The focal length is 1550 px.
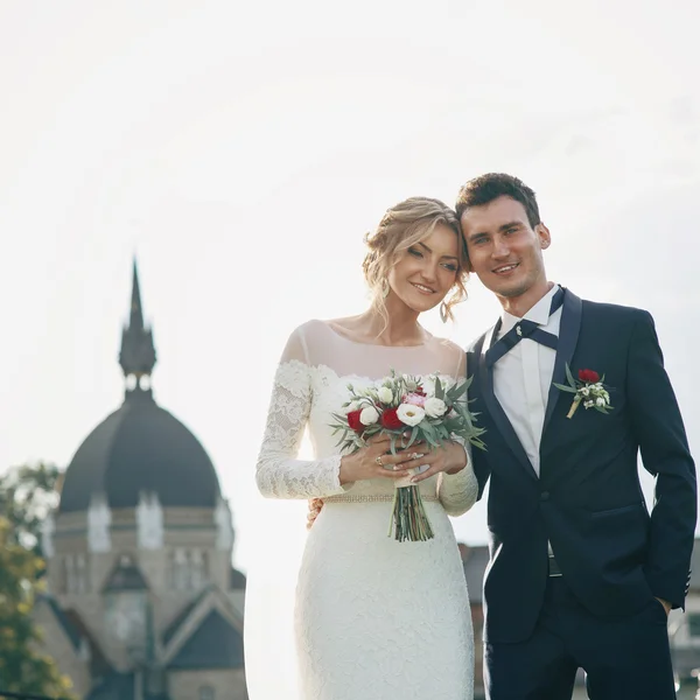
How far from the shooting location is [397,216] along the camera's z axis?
6367mm

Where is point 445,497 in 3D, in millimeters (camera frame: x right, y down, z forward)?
(378, 587, 6172)

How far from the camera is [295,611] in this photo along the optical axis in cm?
614

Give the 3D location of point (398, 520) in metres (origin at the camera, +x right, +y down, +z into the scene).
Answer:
(0.19, 0.66, 5.99)

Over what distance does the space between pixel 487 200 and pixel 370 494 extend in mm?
1280

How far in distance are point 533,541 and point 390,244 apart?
135 cm

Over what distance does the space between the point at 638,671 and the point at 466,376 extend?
1436 mm

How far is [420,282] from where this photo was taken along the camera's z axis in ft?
20.8

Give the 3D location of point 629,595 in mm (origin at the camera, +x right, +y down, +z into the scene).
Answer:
(1036, 911, 5758)

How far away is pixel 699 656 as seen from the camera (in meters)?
52.1

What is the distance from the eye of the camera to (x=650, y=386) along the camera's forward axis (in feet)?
19.5

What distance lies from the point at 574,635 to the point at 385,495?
93cm

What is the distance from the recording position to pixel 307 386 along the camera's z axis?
20.6ft

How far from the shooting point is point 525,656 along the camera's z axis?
19.1 feet

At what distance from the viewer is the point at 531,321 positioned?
241 inches

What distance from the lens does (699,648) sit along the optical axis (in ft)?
171

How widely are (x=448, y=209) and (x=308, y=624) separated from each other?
5.84ft

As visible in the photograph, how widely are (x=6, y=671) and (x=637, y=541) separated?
53785 millimetres
